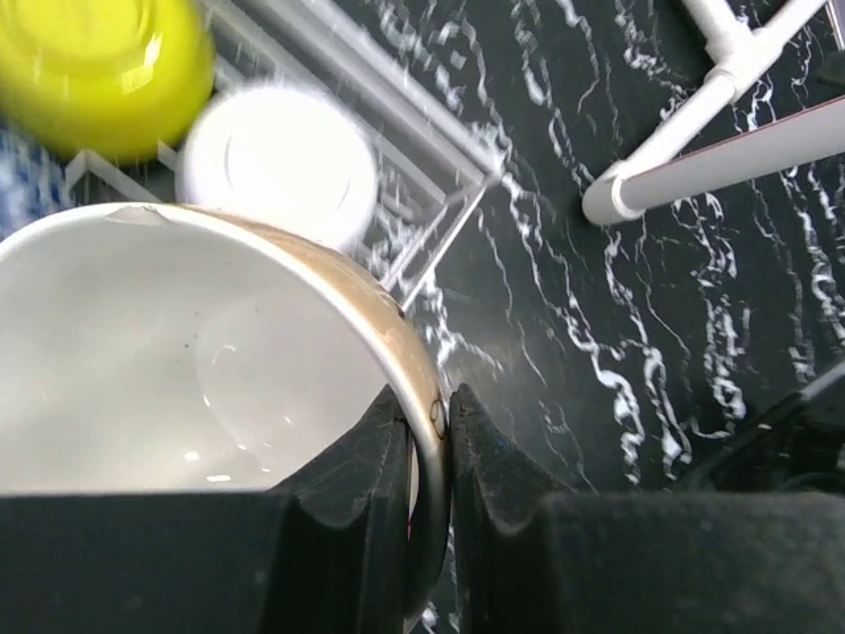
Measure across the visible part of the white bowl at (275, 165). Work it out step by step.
True size: about 9.4 cm
Opposite edges: (191, 129), (376, 187)
Apparent size = sqrt((376 - 191)^2 + (187 - 129)^2) = 194 px
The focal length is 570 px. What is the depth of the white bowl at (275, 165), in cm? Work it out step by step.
Depth = focal length * true size / apparent size = 570 * 9.4 / 194 = 27.6 cm
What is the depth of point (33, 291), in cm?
13.5
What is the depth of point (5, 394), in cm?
14.3
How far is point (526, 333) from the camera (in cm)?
43.4
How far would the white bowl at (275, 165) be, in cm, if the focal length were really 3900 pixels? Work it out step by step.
Depth = focal length * true size / apparent size = 3900 * 9.4 / 194 = 189.0 cm
